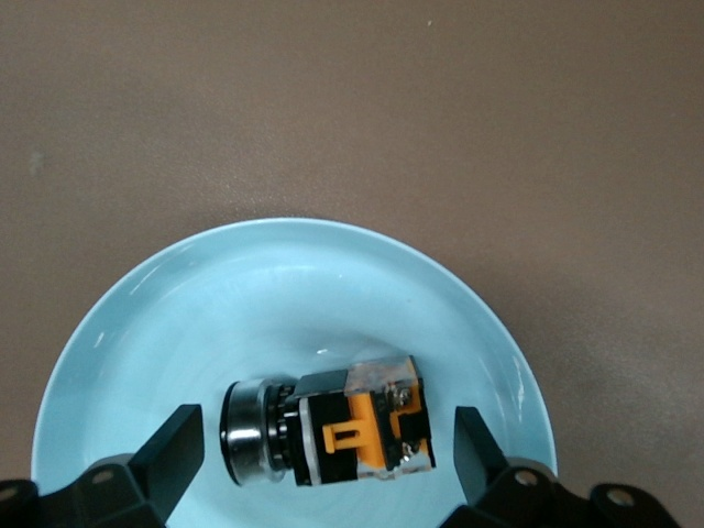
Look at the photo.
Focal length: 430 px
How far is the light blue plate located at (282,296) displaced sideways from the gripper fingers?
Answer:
1.7cm left
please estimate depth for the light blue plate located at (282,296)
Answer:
~15.6cm
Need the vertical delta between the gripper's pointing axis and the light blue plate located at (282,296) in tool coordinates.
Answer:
5.3cm up
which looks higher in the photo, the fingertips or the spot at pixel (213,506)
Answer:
the fingertips
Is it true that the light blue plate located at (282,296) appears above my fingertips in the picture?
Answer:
yes
